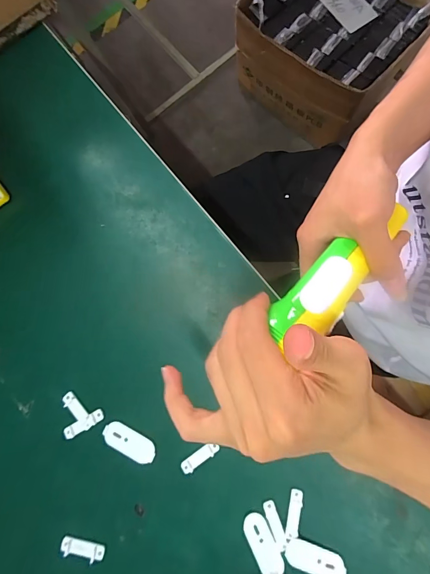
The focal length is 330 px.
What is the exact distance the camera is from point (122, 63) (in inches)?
40.65

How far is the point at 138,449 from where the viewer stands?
0.35 m

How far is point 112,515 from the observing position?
14.24 inches

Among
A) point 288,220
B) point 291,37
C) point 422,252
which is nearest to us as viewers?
point 422,252

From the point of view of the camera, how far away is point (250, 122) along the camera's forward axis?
41.33 inches

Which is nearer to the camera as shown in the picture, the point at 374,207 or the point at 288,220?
the point at 374,207

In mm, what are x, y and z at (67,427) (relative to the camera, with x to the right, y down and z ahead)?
(-134, 115, 356)

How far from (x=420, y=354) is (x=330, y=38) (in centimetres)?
74.5

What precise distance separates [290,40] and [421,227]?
65.9 centimetres

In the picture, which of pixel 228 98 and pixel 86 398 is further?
pixel 228 98

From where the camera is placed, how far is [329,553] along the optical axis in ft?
1.14

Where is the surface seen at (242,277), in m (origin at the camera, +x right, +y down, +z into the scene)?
(0.028, -0.019, 0.334)

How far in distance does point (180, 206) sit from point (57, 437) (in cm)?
24.0

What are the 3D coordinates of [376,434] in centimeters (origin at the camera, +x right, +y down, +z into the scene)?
(9.5, 7.7, 21.7)

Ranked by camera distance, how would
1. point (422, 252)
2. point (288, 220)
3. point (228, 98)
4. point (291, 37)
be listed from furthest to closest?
point (228, 98)
point (291, 37)
point (288, 220)
point (422, 252)

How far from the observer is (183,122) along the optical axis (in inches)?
41.78

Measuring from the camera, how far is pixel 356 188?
0.22 metres

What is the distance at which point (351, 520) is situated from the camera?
35.0 cm

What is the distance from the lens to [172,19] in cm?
109.6

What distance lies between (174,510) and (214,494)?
0.122 ft

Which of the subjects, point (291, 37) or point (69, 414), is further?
point (291, 37)

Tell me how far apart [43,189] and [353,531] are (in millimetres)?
431

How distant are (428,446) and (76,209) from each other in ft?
1.14
